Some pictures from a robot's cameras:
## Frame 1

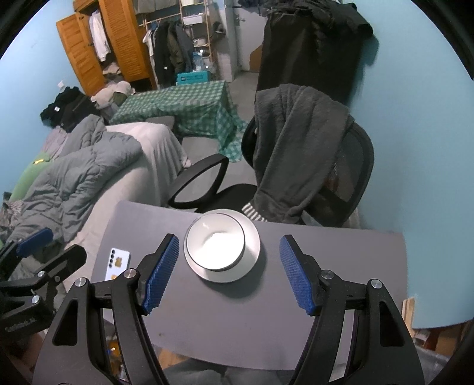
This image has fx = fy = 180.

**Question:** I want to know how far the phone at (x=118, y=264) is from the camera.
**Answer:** 39 centimetres

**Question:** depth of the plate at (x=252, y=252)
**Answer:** 35 centimetres

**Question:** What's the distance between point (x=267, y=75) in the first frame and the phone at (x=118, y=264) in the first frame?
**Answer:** 97 centimetres

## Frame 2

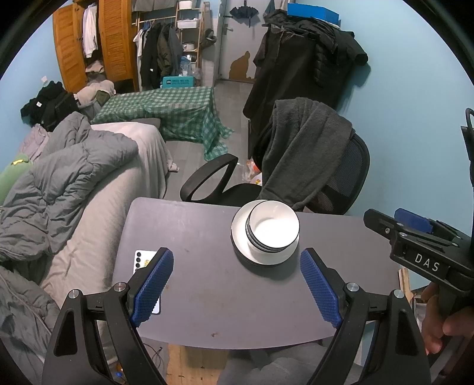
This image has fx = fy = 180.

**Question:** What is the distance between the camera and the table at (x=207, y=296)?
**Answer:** 35 centimetres

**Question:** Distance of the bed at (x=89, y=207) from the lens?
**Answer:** 63 centimetres

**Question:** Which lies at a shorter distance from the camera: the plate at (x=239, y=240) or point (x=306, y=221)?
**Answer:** the plate at (x=239, y=240)

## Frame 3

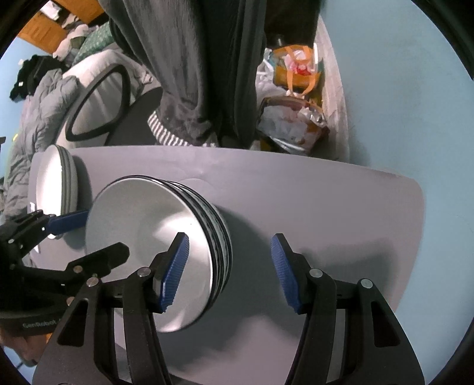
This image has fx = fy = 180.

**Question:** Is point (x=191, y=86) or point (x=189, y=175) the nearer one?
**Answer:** point (x=189, y=175)

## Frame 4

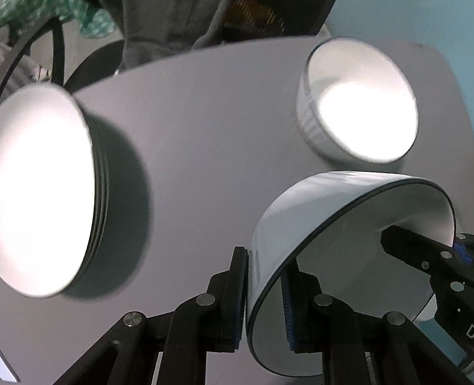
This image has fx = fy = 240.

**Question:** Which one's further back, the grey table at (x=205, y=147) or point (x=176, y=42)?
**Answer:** point (x=176, y=42)

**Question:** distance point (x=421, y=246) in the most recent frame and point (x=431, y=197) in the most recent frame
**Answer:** 3 centimetres

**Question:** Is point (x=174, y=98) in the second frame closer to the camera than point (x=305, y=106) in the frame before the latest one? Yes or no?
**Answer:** no

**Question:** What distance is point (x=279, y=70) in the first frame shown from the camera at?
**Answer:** 71 centimetres

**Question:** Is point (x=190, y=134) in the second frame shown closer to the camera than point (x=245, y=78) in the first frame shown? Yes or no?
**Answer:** yes

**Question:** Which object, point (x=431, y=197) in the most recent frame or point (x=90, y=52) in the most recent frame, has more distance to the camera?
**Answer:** point (x=90, y=52) in the most recent frame

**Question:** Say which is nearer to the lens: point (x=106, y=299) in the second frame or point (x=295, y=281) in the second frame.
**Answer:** point (x=106, y=299) in the second frame

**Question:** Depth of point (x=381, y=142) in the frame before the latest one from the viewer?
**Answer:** 24 centimetres

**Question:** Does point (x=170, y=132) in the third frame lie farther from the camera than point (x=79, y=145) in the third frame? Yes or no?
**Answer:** no

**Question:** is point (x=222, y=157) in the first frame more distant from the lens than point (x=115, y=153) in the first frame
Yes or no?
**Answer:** no

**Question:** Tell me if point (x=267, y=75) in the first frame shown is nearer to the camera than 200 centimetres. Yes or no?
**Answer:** yes

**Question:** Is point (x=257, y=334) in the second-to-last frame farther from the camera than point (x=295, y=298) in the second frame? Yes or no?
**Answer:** no

